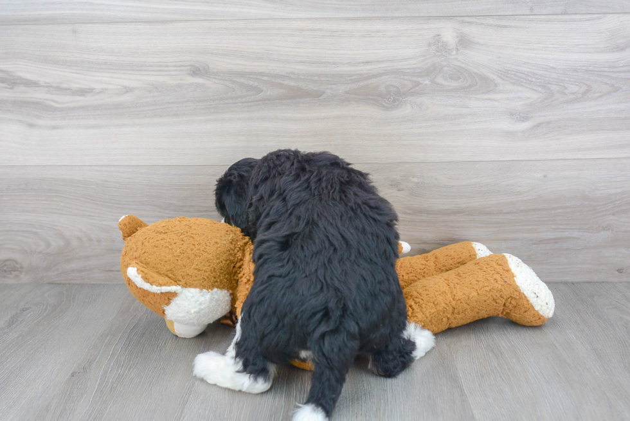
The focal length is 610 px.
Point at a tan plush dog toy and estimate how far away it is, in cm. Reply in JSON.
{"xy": [224, 276], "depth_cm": 72.9}
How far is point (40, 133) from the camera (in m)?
0.887
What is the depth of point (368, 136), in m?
0.859
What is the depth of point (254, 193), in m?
0.714
